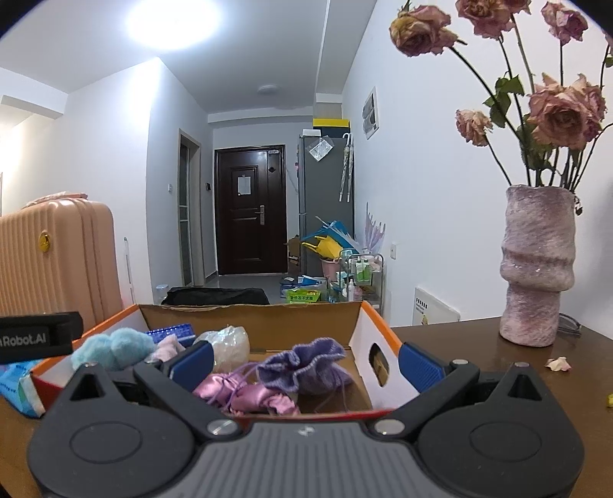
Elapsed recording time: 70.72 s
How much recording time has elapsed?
70.72 s
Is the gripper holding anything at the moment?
No, its jaws are apart and nothing is held between them.
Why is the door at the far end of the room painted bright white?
It isn't white; the door at the far end is dark brown.
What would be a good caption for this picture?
A robot gripper faces an open box of soft pouches on a table, beside a vase of dusty pink flowers.
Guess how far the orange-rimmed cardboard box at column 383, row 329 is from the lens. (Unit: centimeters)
Roughly 27.8cm from the viewpoint.
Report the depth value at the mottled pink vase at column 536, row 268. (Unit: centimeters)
Approximately 30.2cm.
